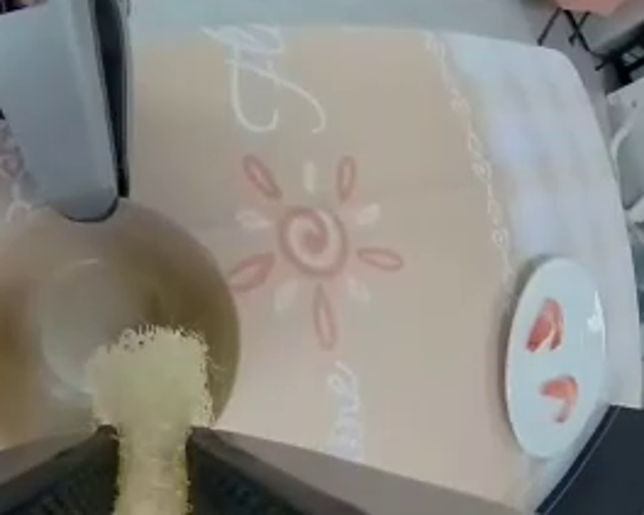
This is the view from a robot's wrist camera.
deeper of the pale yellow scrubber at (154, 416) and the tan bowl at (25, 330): the tan bowl
